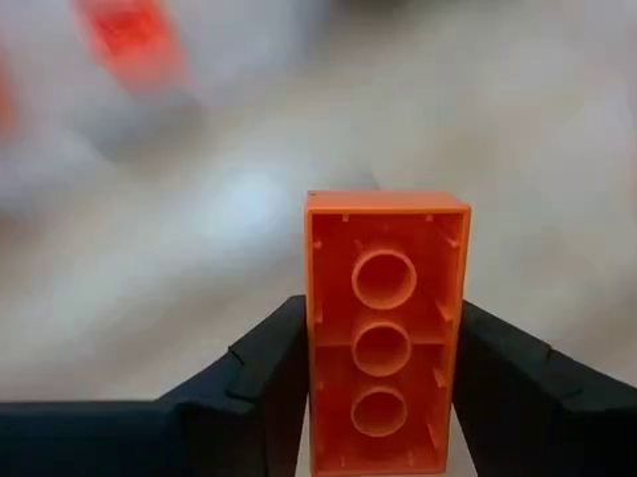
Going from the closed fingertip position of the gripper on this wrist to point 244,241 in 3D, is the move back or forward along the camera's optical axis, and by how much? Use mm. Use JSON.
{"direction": "forward", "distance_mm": 102}

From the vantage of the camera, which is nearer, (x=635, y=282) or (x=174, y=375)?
(x=174, y=375)

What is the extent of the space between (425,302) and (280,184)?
0.137m

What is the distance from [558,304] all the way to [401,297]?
7.07 inches

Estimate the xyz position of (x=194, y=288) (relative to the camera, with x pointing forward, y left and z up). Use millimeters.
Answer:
(208, 59, -24)

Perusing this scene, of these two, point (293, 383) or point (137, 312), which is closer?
point (293, 383)

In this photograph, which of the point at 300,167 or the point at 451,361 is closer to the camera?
the point at 451,361

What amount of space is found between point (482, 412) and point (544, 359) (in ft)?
0.056

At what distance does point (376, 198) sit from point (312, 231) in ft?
0.055

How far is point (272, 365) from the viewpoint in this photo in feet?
0.227

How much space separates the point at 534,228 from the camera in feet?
0.741

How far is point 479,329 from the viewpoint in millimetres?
83

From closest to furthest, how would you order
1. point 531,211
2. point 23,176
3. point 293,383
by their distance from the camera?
point 293,383, point 23,176, point 531,211

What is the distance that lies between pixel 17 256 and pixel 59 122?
0.214 ft

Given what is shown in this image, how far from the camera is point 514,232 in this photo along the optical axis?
8.84 inches

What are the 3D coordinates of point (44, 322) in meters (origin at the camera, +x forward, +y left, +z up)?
(0.200, 0.126, -0.039)

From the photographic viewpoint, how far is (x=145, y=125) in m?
0.210

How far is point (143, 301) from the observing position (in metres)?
0.205

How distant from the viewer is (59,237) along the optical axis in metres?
0.203

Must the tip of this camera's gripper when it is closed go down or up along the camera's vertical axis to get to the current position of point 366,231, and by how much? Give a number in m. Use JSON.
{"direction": "up", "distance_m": 0.022}

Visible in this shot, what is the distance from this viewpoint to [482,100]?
22.8 centimetres

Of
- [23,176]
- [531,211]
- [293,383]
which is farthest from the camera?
[531,211]

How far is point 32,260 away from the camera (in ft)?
0.662

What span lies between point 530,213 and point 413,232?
168 millimetres

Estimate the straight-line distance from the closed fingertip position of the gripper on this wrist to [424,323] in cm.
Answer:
2.0

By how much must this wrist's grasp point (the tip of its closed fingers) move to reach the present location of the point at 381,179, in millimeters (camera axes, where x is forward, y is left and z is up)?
(111, -19, 50)

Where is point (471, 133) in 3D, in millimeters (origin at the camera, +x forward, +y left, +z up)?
(226, -82, 56)
